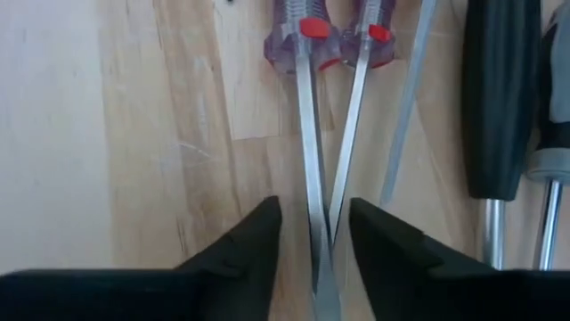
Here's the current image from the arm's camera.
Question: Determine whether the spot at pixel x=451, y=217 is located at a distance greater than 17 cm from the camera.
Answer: No

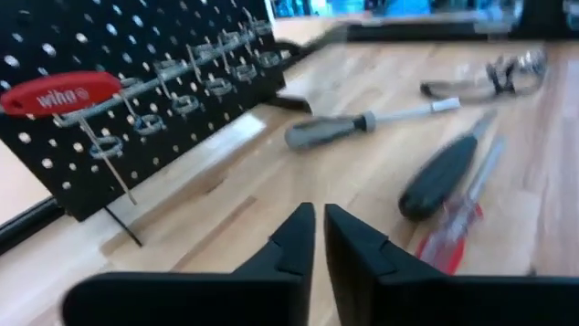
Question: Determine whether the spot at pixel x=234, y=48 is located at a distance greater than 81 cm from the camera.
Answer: No

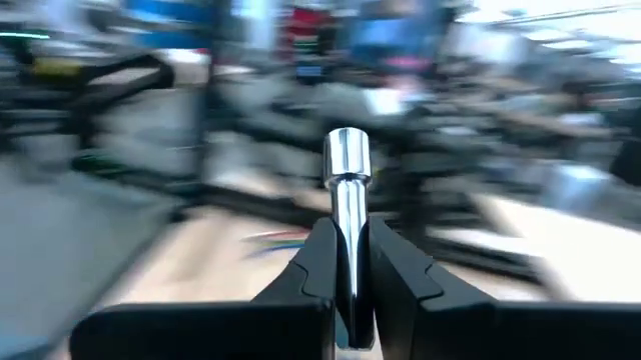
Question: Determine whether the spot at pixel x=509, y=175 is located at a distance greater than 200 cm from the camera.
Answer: Yes

